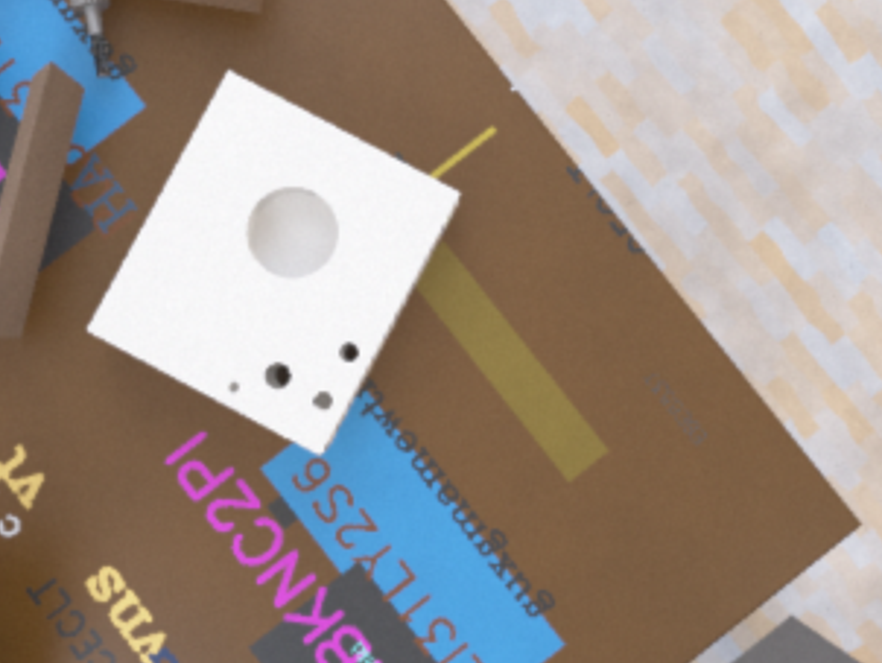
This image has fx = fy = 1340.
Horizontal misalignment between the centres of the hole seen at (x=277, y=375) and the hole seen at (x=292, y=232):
0.069 m
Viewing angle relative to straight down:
2 deg
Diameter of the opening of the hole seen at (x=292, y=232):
0.044 m
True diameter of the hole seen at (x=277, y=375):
0.013 m
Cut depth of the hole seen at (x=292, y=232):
0.024 m
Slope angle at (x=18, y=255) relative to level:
90 deg
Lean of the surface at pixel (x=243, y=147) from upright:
90 deg
